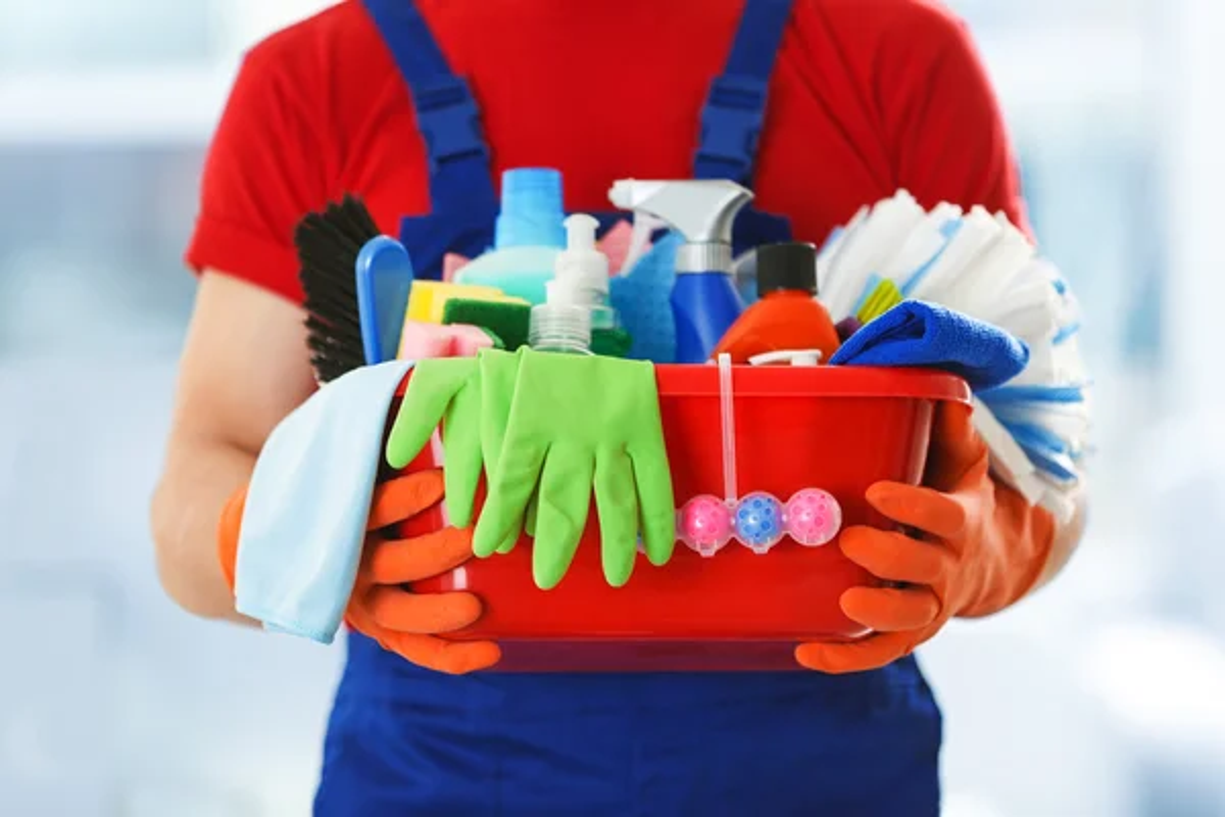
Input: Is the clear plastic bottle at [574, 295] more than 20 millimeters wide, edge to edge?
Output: Yes
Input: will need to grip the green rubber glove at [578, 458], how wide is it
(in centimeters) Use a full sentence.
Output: The green rubber glove at [578, 458] measures 12.1 centimeters across.
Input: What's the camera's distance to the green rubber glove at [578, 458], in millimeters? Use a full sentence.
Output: The estimated depth of the green rubber glove at [578, 458] from the camera is 1221 millimeters.
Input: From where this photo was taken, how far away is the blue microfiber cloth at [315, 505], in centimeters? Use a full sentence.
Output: The z-distance from the camera to the blue microfiber cloth at [315, 505] is 129.2 centimeters.
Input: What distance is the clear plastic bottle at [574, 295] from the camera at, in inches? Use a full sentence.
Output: The clear plastic bottle at [574, 295] appears at a camera distance of 54.3 inches.
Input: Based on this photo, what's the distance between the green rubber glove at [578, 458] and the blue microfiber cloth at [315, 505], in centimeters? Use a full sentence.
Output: The segment joining the green rubber glove at [578, 458] and the blue microfiber cloth at [315, 505] has a length of 16.9 centimeters.
